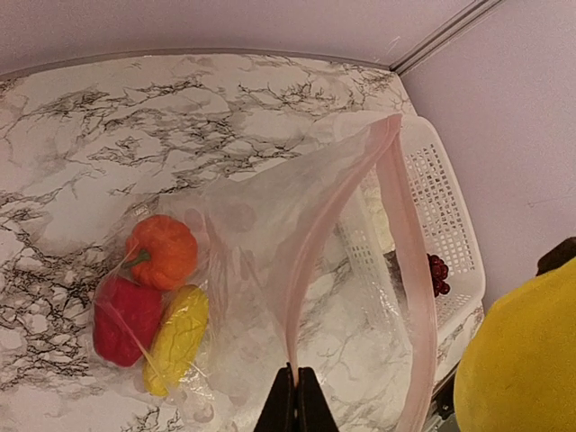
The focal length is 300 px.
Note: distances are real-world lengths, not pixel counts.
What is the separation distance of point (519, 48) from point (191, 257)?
74.1 centimetres

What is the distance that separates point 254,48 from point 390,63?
38.9 cm

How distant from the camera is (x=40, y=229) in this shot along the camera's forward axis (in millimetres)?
267

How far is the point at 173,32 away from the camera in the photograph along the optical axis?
38.9cm

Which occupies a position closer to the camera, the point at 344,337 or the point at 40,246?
the point at 40,246

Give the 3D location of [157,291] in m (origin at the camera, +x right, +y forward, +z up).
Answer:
(-0.134, 0.273, -0.068)

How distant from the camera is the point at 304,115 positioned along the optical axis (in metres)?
0.498

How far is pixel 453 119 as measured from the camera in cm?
64.5

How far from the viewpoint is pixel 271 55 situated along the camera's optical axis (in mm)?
501

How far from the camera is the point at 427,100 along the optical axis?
68.8cm

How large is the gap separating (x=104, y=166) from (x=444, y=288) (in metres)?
0.547

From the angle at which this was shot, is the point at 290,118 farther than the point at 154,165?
Yes

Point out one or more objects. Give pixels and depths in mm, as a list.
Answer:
- red pepper [126, 319]: 246 mm
- orange fruit [162, 252]: 277 mm

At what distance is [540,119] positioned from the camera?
0.470m

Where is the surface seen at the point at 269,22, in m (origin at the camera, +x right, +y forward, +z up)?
(-0.041, 0.444, 0.343)

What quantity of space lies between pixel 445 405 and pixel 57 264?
703mm

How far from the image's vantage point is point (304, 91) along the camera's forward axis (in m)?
0.515

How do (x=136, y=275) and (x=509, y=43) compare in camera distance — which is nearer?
(x=136, y=275)
